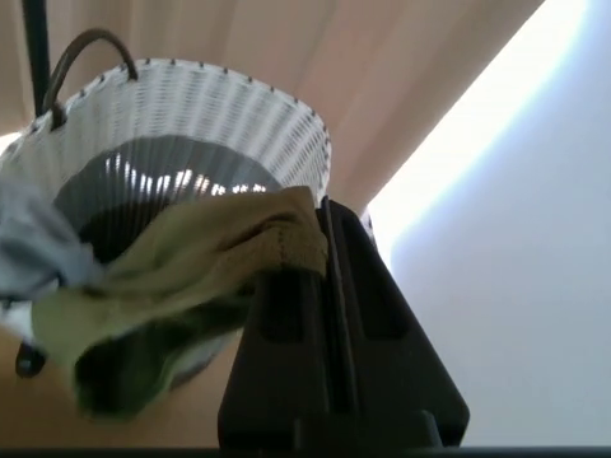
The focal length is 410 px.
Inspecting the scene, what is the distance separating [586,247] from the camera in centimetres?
61.7

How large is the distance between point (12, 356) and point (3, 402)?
2.69 inches

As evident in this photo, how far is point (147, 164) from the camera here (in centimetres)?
65.9

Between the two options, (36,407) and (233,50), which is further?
(233,50)

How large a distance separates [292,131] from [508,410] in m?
0.575

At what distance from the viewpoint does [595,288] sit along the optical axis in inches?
23.66

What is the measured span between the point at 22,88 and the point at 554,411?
1073 millimetres

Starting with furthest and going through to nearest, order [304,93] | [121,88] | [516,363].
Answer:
[304,93] → [516,363] → [121,88]

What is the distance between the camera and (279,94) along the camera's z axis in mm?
640

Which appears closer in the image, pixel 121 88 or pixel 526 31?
pixel 121 88

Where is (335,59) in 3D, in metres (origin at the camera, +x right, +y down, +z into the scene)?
(0.059, -0.340, 0.832)

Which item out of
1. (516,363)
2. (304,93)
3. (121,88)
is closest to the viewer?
(121,88)

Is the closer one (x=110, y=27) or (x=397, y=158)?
(x=110, y=27)

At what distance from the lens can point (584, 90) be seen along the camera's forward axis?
64.6cm

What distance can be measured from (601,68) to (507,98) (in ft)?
0.479

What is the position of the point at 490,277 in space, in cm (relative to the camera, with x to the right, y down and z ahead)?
(32.8, 8.7, 75.0)

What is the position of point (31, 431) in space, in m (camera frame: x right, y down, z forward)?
(-0.413, 0.306, 0.598)

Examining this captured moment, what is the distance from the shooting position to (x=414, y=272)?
0.895 meters

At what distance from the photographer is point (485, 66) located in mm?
757

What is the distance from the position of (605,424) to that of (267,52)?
81.2cm

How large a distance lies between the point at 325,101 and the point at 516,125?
1.245 ft

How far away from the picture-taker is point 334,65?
849 millimetres

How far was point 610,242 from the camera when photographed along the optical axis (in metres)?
0.593
